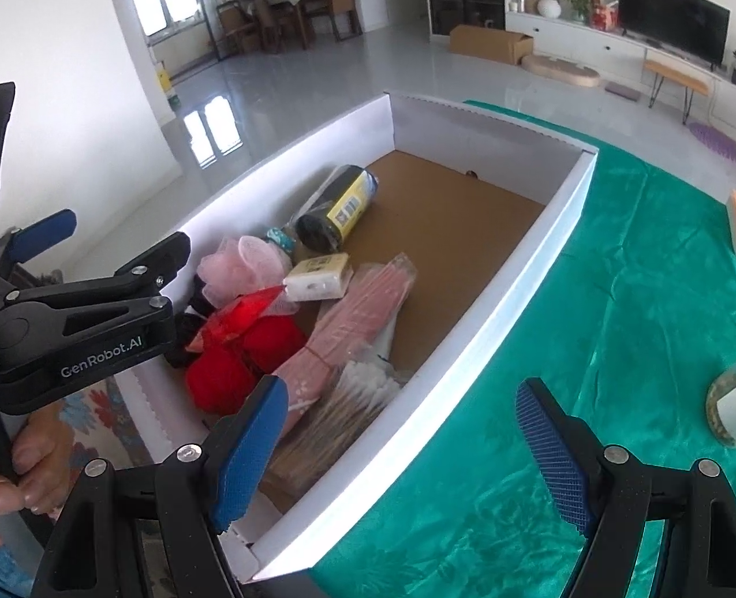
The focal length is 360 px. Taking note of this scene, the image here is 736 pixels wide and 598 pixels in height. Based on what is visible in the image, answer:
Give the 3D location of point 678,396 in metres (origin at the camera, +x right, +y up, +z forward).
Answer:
(0.276, -0.094, 0.221)

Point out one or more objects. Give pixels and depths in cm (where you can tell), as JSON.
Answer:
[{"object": "pink mesh sponge", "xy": [242, 262]}, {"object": "white cardboard box", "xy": [519, 273], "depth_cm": 22.5}, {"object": "black roll", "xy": [337, 210], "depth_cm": 35.6}, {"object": "tissue pack", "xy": [317, 273], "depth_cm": 28.8}, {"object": "green cloth", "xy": [635, 308], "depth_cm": 28.4}]

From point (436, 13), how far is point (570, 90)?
1.682 m

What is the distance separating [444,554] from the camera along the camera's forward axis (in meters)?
0.203

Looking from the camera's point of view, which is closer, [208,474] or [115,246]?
[208,474]

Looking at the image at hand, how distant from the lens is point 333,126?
391mm

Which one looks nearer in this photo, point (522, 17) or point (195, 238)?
point (195, 238)

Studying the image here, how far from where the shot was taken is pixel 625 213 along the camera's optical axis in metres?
0.362

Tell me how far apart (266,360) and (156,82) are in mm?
3206

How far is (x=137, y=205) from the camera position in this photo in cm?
179.5

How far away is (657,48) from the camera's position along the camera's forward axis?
4.433 ft

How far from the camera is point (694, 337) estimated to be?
0.246 metres

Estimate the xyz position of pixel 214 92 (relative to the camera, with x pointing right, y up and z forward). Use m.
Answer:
(-1.566, 1.998, 2.845)

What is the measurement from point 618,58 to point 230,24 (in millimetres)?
4454

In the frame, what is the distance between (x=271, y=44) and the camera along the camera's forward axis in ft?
11.109

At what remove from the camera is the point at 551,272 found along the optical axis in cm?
33.1

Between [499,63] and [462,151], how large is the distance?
249.4cm

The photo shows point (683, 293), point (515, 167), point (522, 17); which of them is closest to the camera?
point (683, 293)
